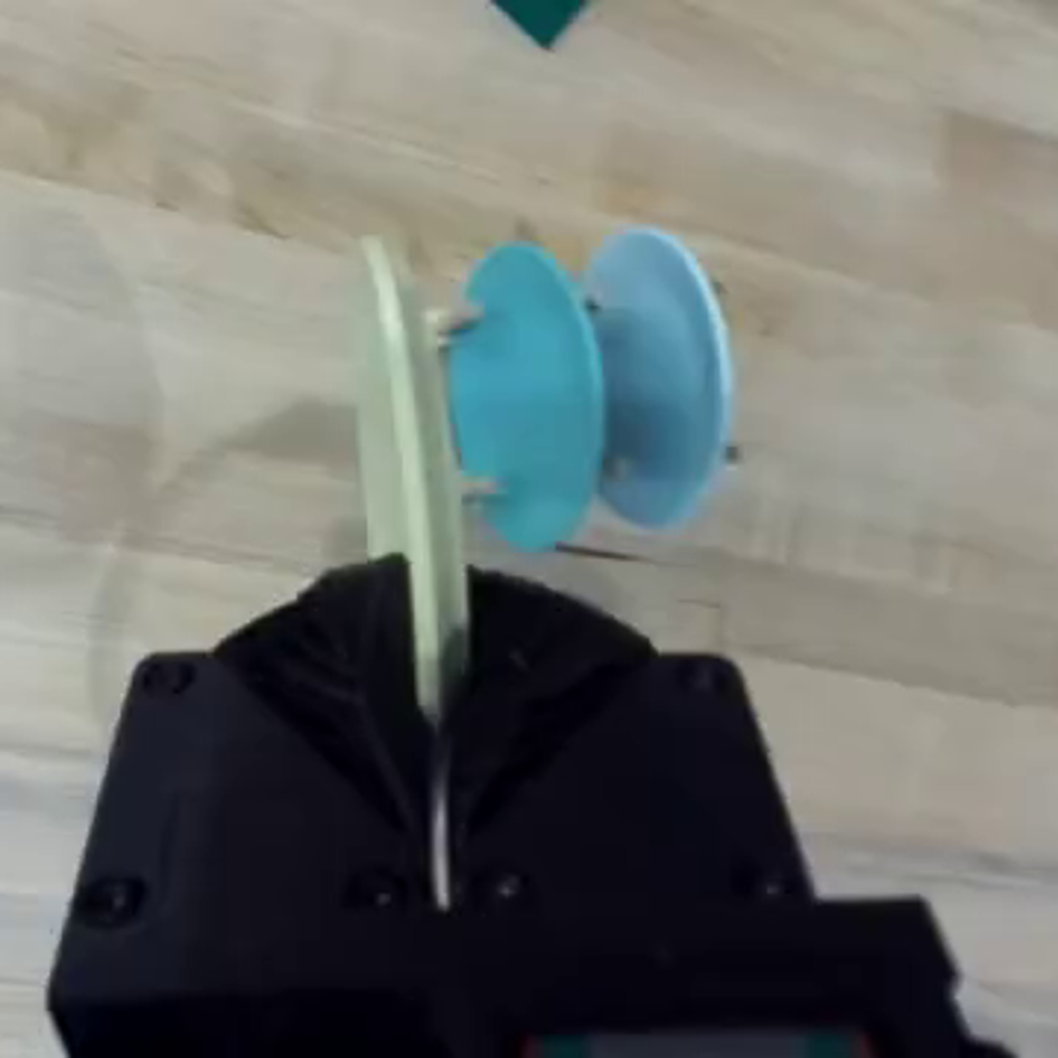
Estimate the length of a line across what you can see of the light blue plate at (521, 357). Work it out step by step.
Physical size ≈ 11.1 cm
Opposite edges: (509, 244), (543, 548)
Size in pixels = √((543 − 509)² + (548 − 244)²) = 306 px
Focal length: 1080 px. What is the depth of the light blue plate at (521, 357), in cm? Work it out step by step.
Depth = focal length × physical size / size in pixels = 1080 × 11.1 / 306 = 39.2 cm
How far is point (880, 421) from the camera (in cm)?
50.4
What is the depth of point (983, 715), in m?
0.522
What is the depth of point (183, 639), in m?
0.443
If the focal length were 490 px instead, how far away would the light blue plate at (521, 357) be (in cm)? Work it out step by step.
Depth = focal length × physical size / size in pixels = 490 × 11.1 / 306 = 17.8 cm
